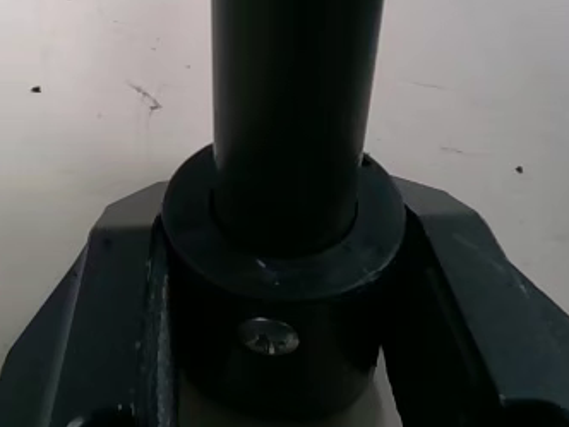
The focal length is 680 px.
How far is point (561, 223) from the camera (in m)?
0.114
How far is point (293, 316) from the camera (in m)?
0.069
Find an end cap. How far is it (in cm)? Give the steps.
Pixel: (275, 299)
Opposite edges: (172, 278), (381, 293)
Apparent size = √((381 - 172)² + (293 - 278)²) = 210 px
Real size ≈ 2.3 cm
Depth = focal length × real size / apparent size = 680 × 2.3 / 210 = 7.4 cm
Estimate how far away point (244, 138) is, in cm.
6.7
